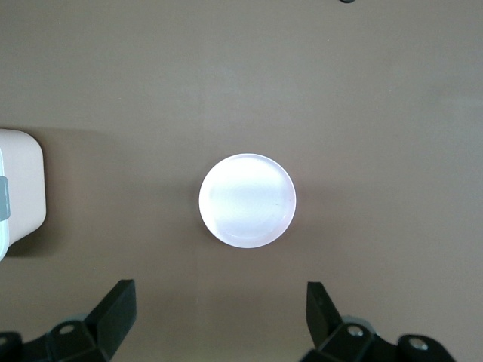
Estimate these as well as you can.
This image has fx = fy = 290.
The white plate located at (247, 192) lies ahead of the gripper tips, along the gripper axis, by 40.8 cm.
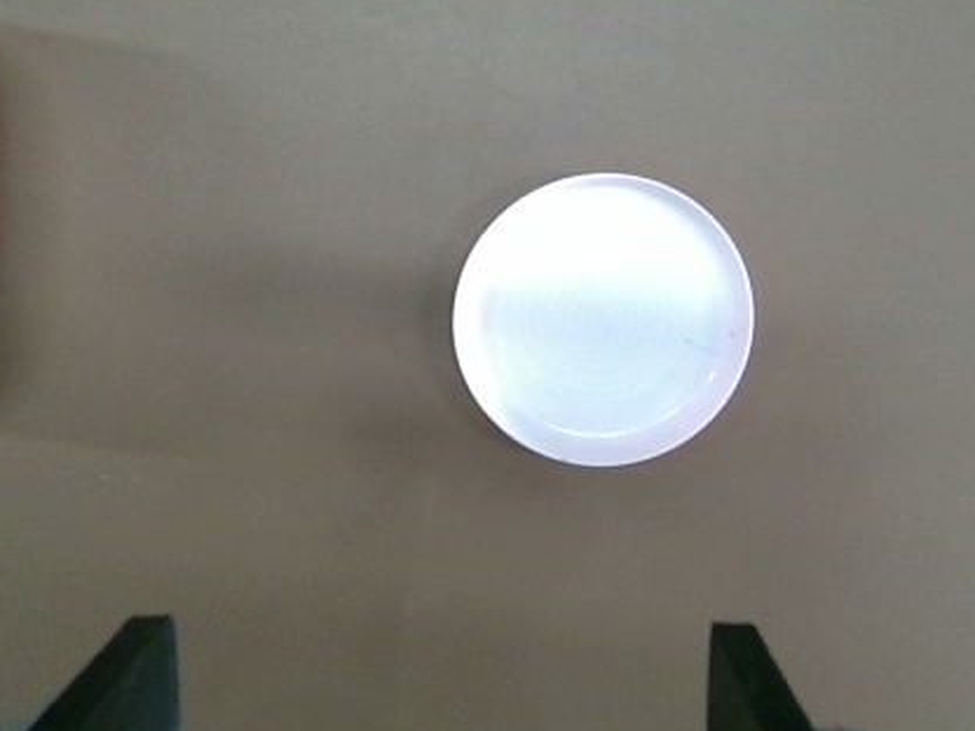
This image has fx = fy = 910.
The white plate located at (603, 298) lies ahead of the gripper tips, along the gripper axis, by 41.3 cm.
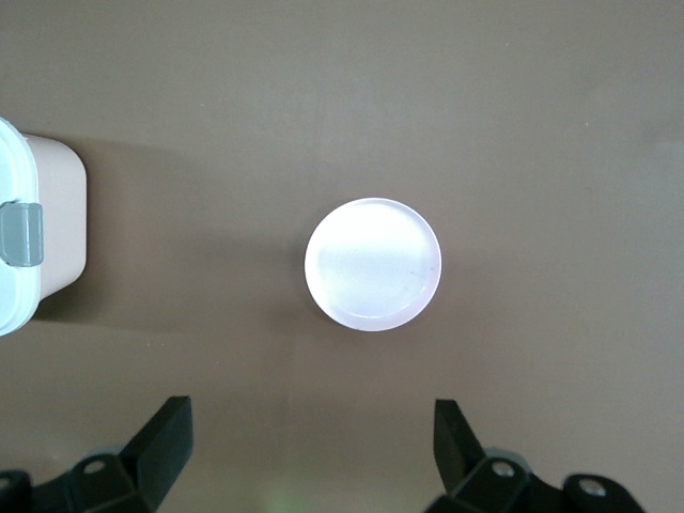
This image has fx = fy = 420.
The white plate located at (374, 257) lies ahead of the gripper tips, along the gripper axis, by 41.4 cm.
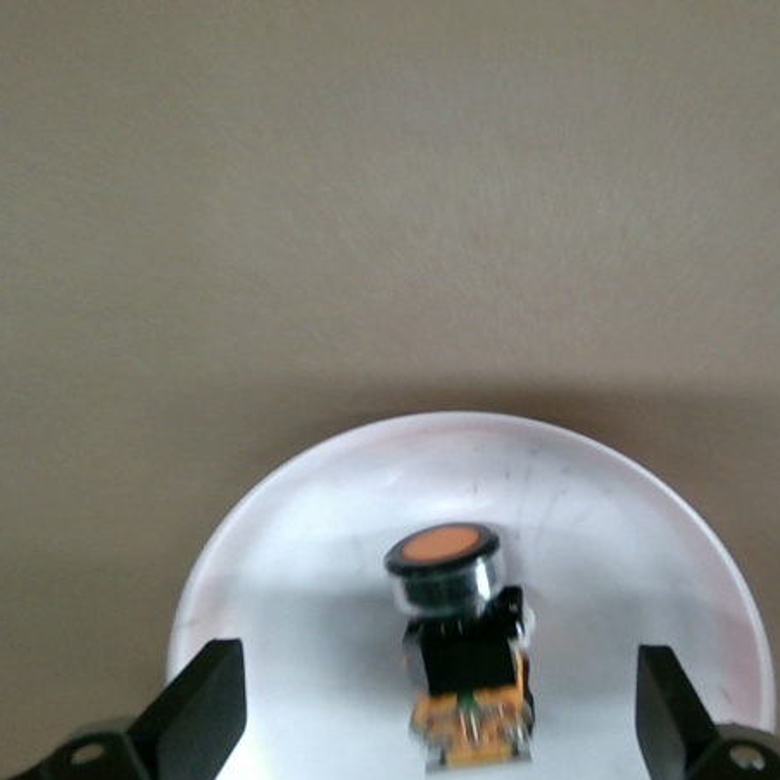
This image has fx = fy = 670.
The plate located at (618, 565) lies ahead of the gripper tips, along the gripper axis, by 4.9 cm.
